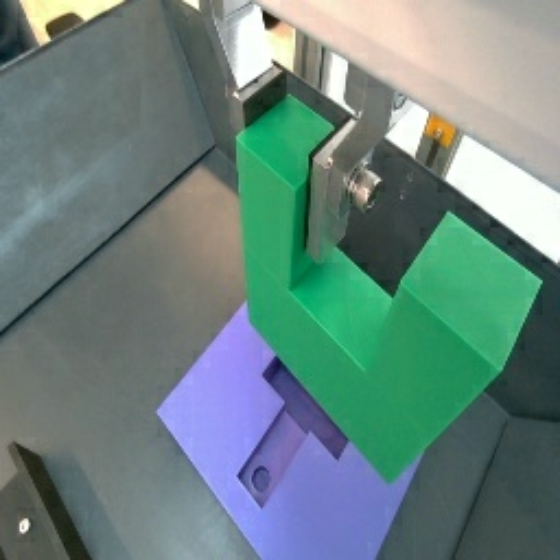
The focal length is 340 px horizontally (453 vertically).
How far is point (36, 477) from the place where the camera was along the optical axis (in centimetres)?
34.7

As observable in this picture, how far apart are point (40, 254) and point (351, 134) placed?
503 millimetres

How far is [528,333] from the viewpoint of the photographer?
350 millimetres

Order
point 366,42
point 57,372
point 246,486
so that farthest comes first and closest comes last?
point 57,372
point 246,486
point 366,42

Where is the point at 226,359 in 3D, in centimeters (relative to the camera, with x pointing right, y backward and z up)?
(-5.3, -38.5, -6.8)

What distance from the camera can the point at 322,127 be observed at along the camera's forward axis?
5.30 inches

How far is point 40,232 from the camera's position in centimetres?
47.1

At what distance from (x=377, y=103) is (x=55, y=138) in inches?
20.51

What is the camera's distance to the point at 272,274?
163mm

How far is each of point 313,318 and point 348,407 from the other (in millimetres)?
42

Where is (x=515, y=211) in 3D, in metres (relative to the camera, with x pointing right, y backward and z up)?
(0.345, -0.483, 0.074)

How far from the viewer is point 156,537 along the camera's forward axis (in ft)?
1.177

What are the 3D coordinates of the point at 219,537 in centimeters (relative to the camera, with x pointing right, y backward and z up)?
(-5.7, -35.9, -20.5)

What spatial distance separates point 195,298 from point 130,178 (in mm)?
188

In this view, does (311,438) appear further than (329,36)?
Yes

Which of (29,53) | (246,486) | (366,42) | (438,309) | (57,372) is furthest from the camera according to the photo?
(29,53)

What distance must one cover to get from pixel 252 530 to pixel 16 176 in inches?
17.88

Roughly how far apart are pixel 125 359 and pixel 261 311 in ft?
1.038

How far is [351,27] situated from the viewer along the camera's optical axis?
0.240 ft

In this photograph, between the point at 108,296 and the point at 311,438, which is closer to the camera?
the point at 311,438

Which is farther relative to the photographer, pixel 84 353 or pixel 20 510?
pixel 84 353

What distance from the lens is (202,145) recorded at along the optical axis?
23.38 inches

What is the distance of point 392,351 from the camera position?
4.81 inches
